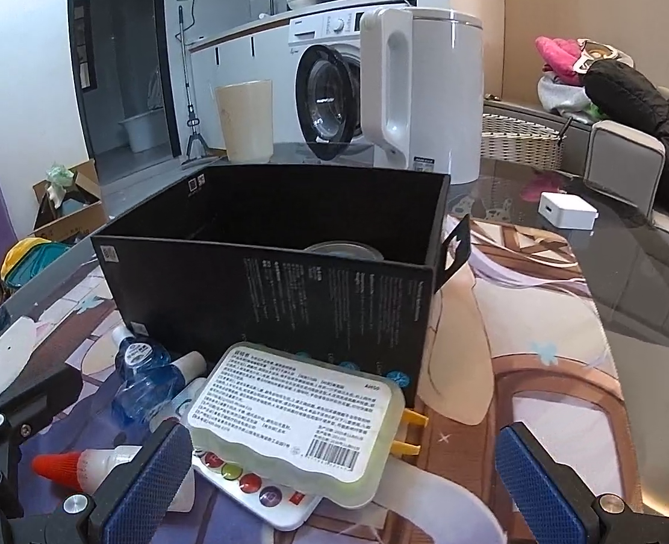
Using depth, how far is the spot at pixel [253, 346] from the spot at pixel [447, 505]?
10.4 centimetres.
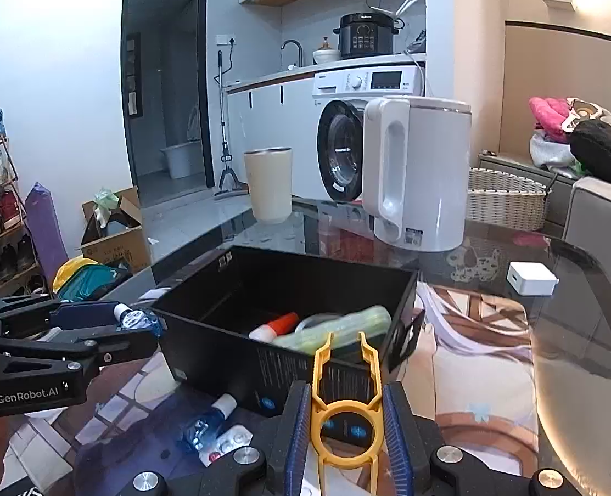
Using depth, how far is the spot at pixel [107, 345] from the spot at pixel [336, 114]?
142.6 centimetres.
